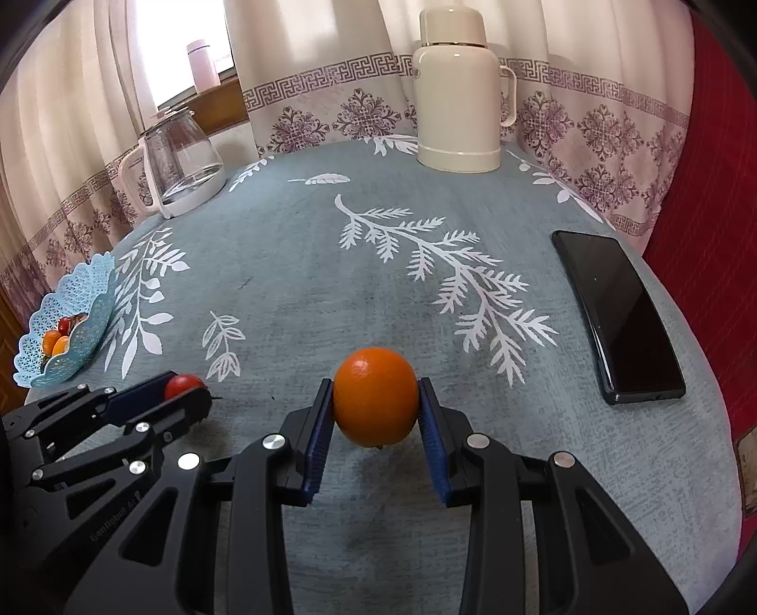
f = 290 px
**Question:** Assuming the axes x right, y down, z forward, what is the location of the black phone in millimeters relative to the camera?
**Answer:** (181, -6, 155)

